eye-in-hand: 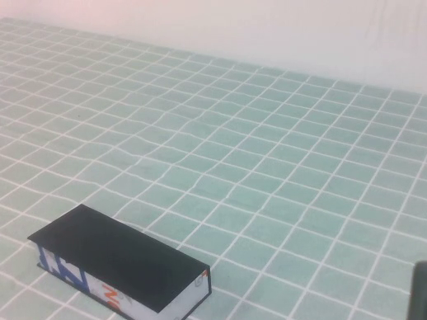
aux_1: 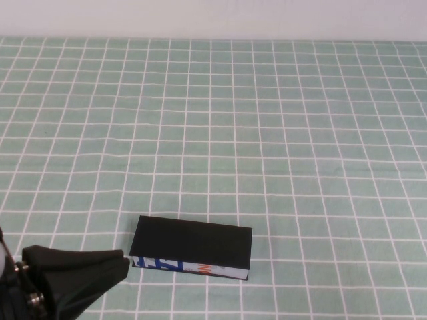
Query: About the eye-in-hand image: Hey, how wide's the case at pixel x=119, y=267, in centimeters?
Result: 7.4
